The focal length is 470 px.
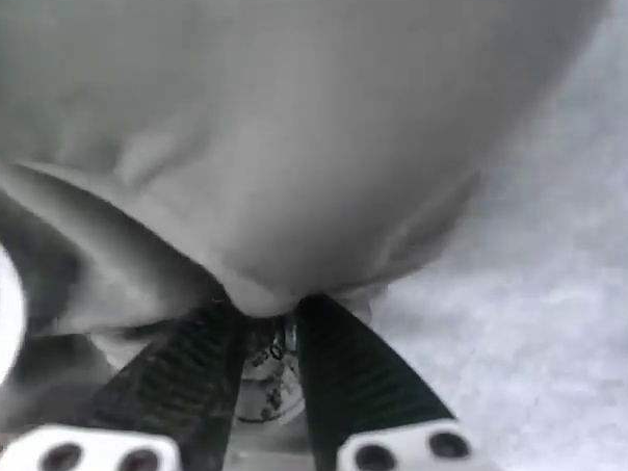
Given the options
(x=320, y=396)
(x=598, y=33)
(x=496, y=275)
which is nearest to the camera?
(x=598, y=33)

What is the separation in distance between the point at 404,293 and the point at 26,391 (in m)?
0.108

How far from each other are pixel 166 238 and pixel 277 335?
3.9 cm

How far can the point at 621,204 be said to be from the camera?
99mm

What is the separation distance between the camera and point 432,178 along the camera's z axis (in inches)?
3.67

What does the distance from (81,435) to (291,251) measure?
5.6cm

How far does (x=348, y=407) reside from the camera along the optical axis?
0.090 metres

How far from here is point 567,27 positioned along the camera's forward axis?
0.228ft

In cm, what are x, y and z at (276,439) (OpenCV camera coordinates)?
(-1.1, 5.9, 13.8)

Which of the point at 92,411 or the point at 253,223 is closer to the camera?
the point at 92,411

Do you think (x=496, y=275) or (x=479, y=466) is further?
(x=496, y=275)

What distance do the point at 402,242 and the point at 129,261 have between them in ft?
0.219

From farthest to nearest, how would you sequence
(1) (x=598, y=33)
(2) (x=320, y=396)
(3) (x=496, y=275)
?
(3) (x=496, y=275)
(2) (x=320, y=396)
(1) (x=598, y=33)

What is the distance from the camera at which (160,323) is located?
0.126 metres

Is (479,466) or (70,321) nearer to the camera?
(479,466)

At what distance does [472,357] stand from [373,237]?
3.02 inches

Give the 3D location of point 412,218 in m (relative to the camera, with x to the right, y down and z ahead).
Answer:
(0.021, -0.004, 0.103)

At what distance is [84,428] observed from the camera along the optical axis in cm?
7.9

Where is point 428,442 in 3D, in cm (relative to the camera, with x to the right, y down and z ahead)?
(1.8, 3.3, 7.7)

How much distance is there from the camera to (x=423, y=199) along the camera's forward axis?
0.321 feet

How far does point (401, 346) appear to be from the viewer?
0.157 m

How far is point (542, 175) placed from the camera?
9.4 centimetres

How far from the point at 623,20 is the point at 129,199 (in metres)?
0.095
